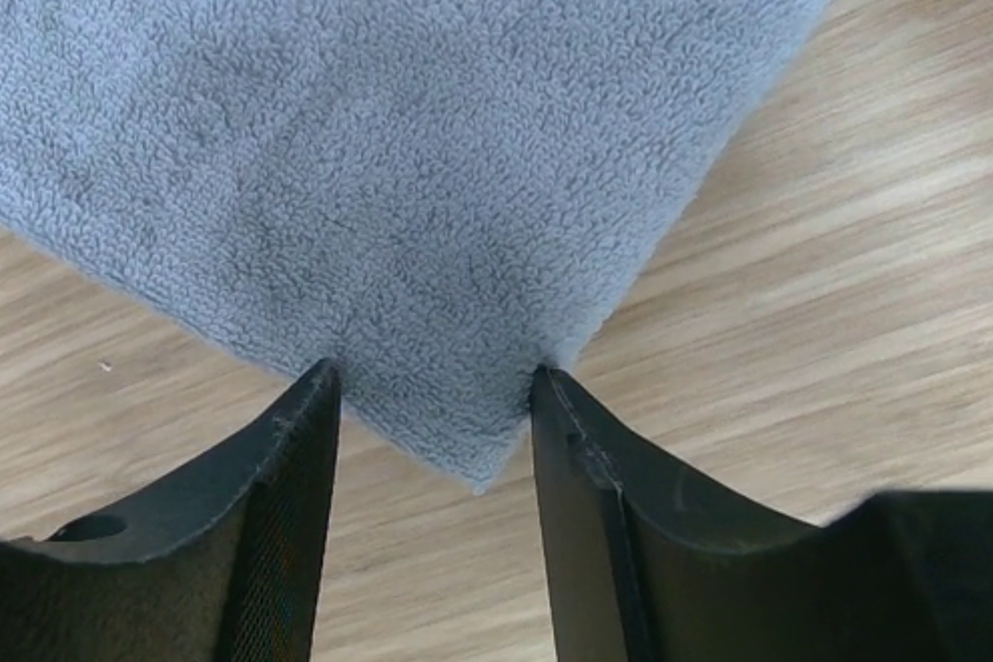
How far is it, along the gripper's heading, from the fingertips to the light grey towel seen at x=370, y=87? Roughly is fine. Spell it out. Three centimetres.
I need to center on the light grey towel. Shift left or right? Left.
